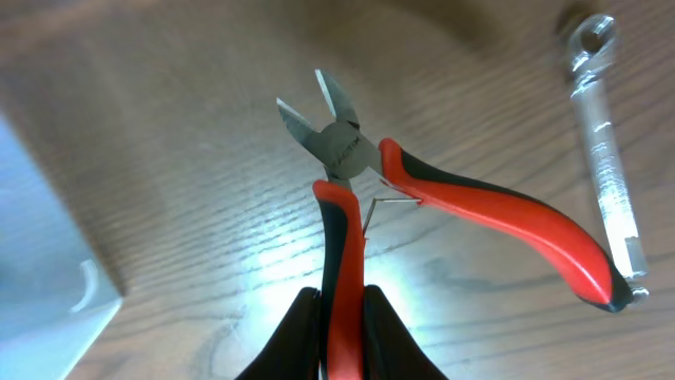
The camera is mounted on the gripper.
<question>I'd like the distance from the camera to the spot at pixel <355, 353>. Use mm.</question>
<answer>About 76mm</answer>
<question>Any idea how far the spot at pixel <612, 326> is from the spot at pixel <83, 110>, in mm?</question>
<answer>About 335mm</answer>
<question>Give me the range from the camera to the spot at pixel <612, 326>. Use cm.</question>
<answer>About 21.4cm</answer>
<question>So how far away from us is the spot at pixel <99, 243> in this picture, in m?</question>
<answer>About 0.202m</answer>
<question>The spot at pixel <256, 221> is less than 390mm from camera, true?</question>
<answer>Yes</answer>
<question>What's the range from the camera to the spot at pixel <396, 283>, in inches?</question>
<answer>About 8.2in</answer>
